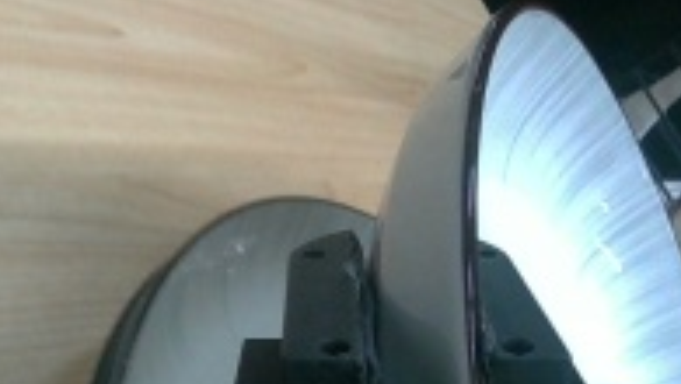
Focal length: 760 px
Range to the spot at pixel (434, 50)?
0.466 m

Is the spot at pixel (61, 82) at less than 0.4 m from the camera? (yes/no)
yes

What's the range from the camera to the spot at pixel (221, 291)?
0.170 m

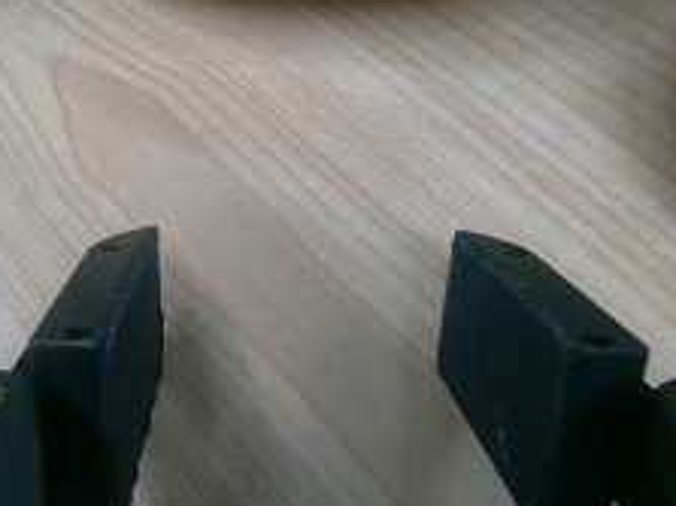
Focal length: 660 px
Range to the spot at pixel (237, 204)?
0.123 m

Is the spot at pixel (301, 392) at less than 0.2 m from the camera? (yes/no)
yes

What's the range from the camera to the spot at pixel (74, 431)?
0.065 m

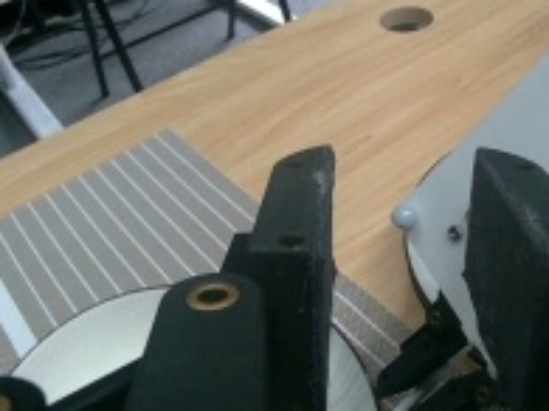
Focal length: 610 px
Range to the spot at pixel (21, 83)?
1.814 m

Is the spot at pixel (235, 282) at less than 0.13 m from the camera? (yes/no)
yes

What's the range from the camera to the spot at pixel (215, 29)?
1.937 m

